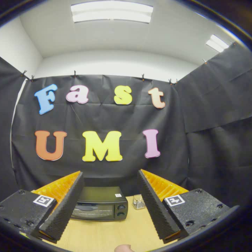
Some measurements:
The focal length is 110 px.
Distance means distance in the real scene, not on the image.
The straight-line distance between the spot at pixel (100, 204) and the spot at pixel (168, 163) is 83.4 centimeters.
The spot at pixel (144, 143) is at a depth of 104.7 centimeters.
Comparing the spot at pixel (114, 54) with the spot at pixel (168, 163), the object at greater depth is the spot at pixel (114, 54).
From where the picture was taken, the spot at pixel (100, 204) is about 38.0 centimeters away.
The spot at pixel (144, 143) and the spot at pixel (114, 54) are 182.8 centimeters apart.
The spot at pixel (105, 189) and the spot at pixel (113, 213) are 22.7 centimeters apart.
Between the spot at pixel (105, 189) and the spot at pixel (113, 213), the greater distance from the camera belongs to the spot at pixel (105, 189).
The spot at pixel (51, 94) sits 102.8 centimeters from the camera.
